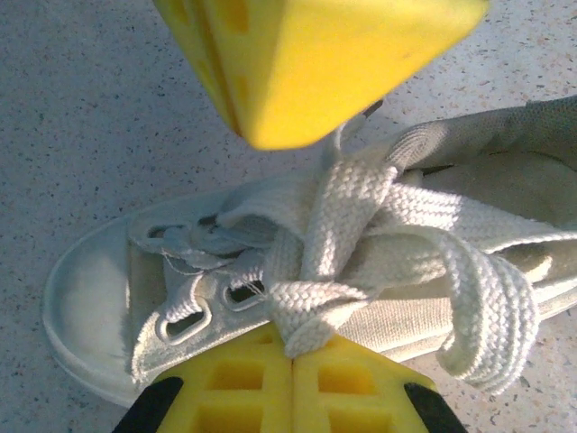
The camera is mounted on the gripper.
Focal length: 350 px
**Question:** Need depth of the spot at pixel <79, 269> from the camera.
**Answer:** 14.5cm

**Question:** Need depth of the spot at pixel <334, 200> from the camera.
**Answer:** 7.5cm

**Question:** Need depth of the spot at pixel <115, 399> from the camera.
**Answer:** 13.7cm

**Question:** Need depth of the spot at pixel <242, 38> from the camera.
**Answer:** 4.7cm

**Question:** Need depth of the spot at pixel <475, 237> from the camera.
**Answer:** 8.1cm

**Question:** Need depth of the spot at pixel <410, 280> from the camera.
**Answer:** 7.5cm

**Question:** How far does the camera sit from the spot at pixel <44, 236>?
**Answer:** 21.8cm

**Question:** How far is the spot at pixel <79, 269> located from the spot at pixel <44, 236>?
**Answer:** 9.9cm

